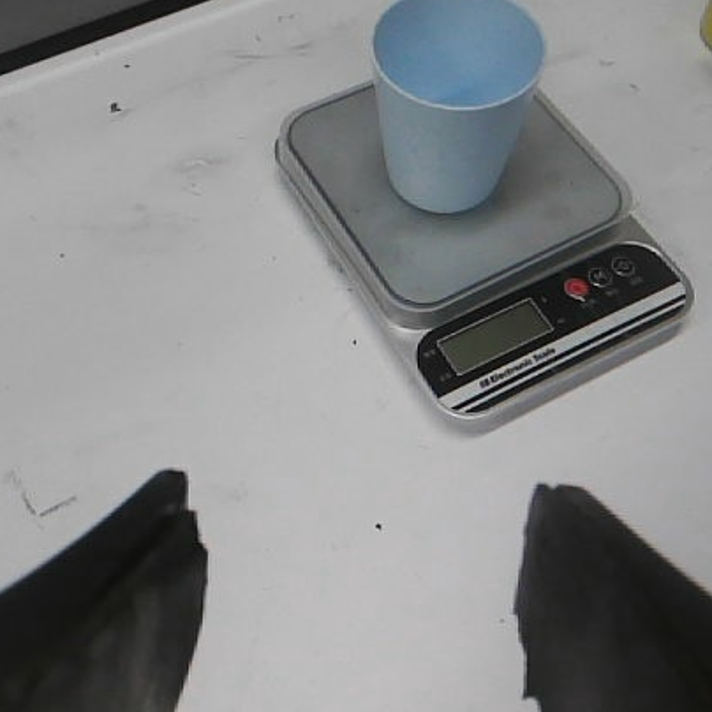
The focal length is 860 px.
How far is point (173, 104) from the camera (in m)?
0.52
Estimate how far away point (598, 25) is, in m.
0.56
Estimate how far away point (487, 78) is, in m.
0.41
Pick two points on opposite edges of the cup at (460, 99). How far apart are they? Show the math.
True span ~ 6.4 cm
Edges: (378, 99), (531, 99)
Apparent span = 531 - 378 = 153 px
